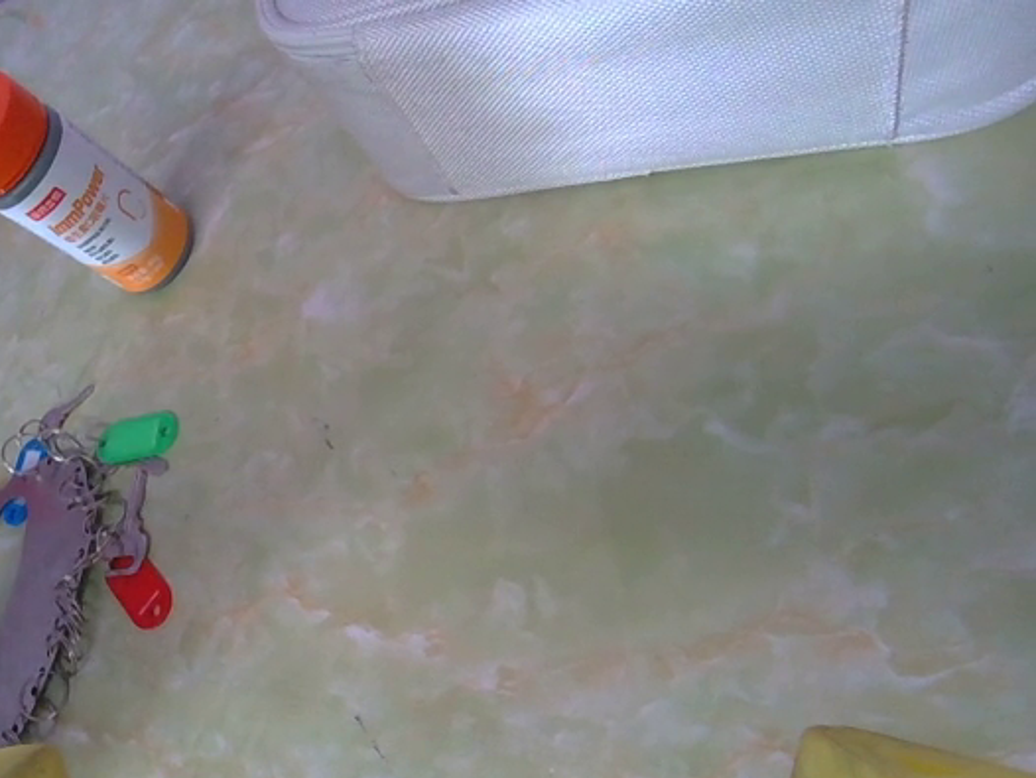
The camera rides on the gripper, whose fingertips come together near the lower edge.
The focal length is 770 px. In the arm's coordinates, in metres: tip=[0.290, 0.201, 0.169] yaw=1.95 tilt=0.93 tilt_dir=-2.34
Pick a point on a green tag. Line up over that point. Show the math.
Green tag: pixel (138, 436)
Where the gripper would land: (690, 774)
Gap right in the image ≈ -0.231 m
Gap up in the image ≈ 0.157 m
Image right, in the arm's axes = (cos(yaw), sin(yaw)) = (cos(1.95), sin(1.95)) = (-0.370, 0.929)
Image up, in the arm's axes = (-sin(yaw), cos(yaw)) = (-0.929, -0.370)
Move = gap right × image right + gap up × image up = -0.231 × (-0.370, 0.929) + 0.157 × (-0.929, -0.370) = (-0.060, -0.273) m
Goal = tip + move = (0.290, 0.201) + (-0.060, -0.273) = (0.230, -0.072) m
Length of the move = √((-0.060)² + (-0.273)²) = 0.280 m
Lined up to begin with (within 0.02 m)? 0.280 ≥ 0.02, so no
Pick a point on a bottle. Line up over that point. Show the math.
Bottle: pixel (65, 188)
Where the gripper would land: (690, 774)
Gap right in the image ≈ -0.215 m
Gap up in the image ≈ 0.247 m
Image right, in the arm's axes = (cos(yaw), sin(yaw)) = (cos(1.95), sin(1.95)) = (-0.370, 0.929)
Image up, in the arm's axes = (-sin(yaw), cos(yaw)) = (-0.929, -0.370)
Move = gap right × image right + gap up × image up = -0.215 × (-0.370, 0.929) + 0.247 × (-0.929, -0.370) = (-0.150, -0.291) m
Goal = tip + move = (0.290, 0.201) + (-0.150, -0.291) = (0.140, -0.090) m
Length of the move = √((-0.150)² + (-0.291)²) = 0.327 m
Lined up to begin with (within 0.02 m)? 0.327 ≥ 0.02, so no
